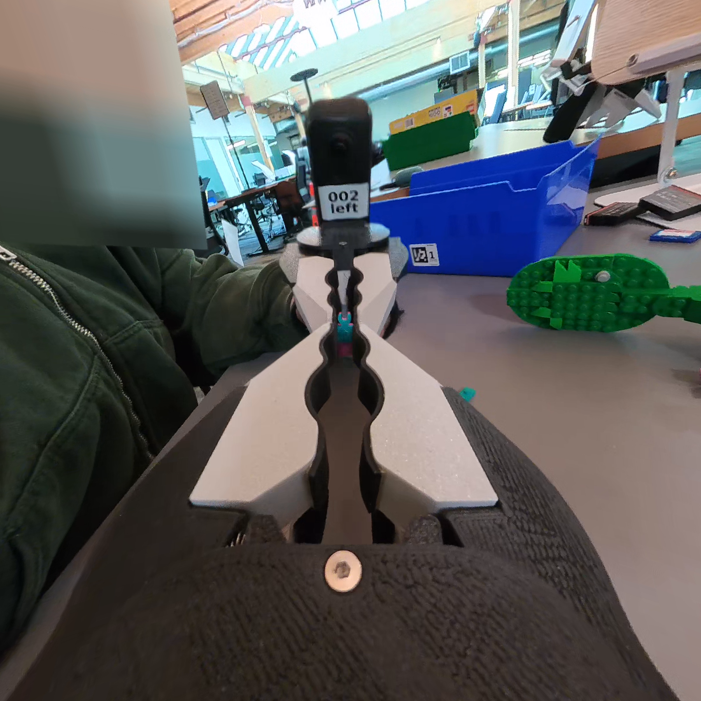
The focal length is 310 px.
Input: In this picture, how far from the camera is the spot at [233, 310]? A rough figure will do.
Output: 34 centimeters
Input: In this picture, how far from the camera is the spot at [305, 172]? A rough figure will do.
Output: 439 centimeters
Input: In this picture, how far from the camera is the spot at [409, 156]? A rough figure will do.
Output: 104 centimeters
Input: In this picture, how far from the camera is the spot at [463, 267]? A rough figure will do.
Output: 39 centimeters
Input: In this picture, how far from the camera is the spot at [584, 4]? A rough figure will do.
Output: 66 centimeters
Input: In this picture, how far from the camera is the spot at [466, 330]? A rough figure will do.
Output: 30 centimeters
